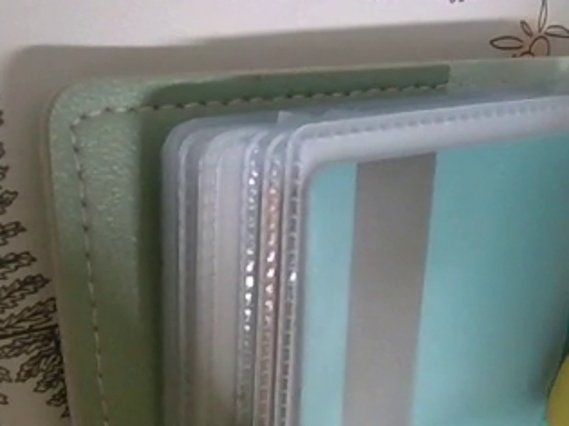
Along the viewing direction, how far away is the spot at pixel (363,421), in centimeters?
About 9.6 cm
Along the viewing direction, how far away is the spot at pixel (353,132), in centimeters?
About 8.3 cm
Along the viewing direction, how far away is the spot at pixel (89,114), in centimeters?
About 7.8 cm
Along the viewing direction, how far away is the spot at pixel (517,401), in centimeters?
About 11.5 cm
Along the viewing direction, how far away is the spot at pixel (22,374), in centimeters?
About 8.2 cm
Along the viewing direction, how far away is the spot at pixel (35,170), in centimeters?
About 7.8 cm
